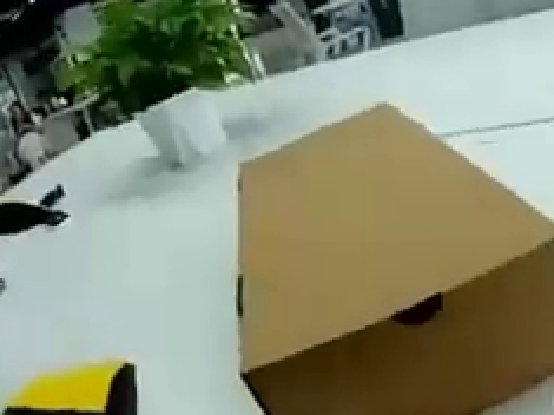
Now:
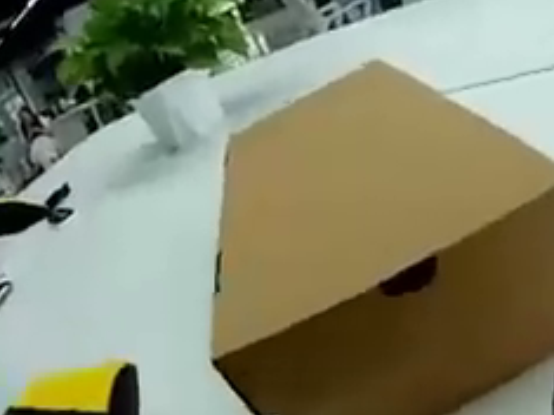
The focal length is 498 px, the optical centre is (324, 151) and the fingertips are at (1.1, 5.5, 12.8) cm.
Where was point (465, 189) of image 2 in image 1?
[467, 237]
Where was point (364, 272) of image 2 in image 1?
[377, 304]
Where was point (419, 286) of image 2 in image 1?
[425, 319]
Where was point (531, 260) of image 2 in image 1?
[523, 303]
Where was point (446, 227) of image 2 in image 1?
[450, 270]
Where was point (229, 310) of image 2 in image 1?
[254, 330]
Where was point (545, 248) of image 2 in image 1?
[535, 294]
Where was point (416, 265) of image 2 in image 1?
[424, 301]
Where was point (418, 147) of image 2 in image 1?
[427, 194]
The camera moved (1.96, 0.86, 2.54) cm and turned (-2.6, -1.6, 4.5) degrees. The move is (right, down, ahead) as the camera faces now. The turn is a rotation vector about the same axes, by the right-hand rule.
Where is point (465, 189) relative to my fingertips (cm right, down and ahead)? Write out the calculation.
In image 1: (467, 237)
Lens distortion: too large to triangulate
Depth ≈ 20.1 cm
Right of the camera ≈ 5.9 cm
Down from the camera ≈ 1.6 cm
From the fingertips = (right, down, depth) - fingertips = (5.9, 1.6, 20.1) - (1.1, 5.5, 12.8) = (4.8, -3.9, 7.3) cm
Between the fingers? no
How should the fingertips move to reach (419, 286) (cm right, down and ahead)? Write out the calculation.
In image 1: (425, 319)
Lens distortion: too large to triangulate
Depth ≈ 17.6 cm
Right of the camera ≈ 3.5 cm
Down from the camera ≈ 5.0 cm
From the fingertips = (right, down, depth) - fingertips = (3.5, 5.0, 17.6) - (1.1, 5.5, 12.8) = (2.4, -0.5, 4.8) cm
Between the fingers? no
